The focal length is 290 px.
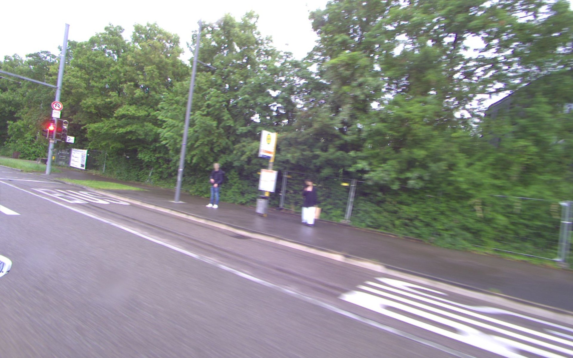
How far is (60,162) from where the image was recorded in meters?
30.1

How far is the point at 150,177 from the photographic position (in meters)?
21.1

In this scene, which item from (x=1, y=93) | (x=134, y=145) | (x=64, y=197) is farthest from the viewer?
(x=1, y=93)

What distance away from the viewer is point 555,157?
33.4 ft

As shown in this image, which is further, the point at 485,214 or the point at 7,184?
the point at 7,184

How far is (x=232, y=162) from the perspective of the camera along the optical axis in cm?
1572

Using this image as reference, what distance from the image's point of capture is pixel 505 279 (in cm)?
671

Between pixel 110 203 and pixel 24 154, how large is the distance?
39.2m

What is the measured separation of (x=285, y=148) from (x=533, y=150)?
9174 mm

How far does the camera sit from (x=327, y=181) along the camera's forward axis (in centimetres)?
1434

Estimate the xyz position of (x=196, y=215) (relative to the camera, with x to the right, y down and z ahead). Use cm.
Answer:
(-322, 97, 1043)

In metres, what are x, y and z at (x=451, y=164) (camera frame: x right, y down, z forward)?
(6.06, -0.81, 10.91)

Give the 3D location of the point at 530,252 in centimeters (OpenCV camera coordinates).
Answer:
(786, 203, 953)

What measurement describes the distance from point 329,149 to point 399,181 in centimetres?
363

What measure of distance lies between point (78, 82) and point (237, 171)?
1509 centimetres

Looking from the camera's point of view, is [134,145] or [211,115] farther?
[134,145]

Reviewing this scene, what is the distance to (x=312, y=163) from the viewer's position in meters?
13.8

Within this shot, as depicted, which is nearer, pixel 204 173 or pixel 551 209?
pixel 551 209

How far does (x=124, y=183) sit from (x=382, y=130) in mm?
17669

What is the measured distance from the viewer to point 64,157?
97.7ft

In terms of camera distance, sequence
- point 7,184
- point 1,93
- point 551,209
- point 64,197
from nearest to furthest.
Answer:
point 551,209
point 64,197
point 7,184
point 1,93

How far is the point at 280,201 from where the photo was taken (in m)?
16.3

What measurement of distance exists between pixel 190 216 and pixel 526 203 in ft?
37.1
